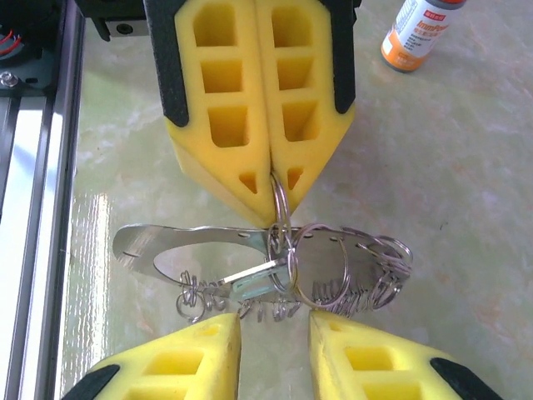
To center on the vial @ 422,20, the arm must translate right.
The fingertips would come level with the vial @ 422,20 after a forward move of 299mm.
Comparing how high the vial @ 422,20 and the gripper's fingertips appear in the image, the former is higher.
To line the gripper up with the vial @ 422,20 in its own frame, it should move 152mm right and 101mm up.
